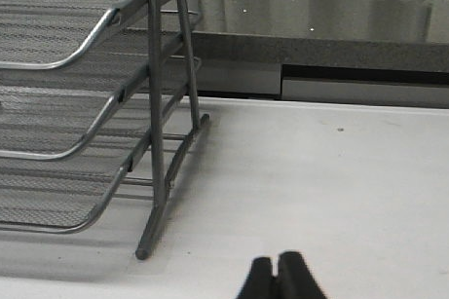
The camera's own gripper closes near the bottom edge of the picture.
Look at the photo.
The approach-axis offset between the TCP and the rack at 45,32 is 28.4 centimeters.
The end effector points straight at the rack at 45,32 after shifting 18.0 centimeters to the left and 3.2 centimeters up.
